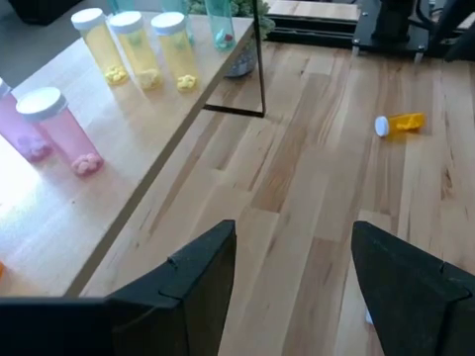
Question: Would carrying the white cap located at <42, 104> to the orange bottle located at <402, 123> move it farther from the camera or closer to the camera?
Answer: farther

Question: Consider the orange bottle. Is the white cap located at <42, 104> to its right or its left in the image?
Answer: left

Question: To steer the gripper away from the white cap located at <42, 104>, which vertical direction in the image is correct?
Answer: down

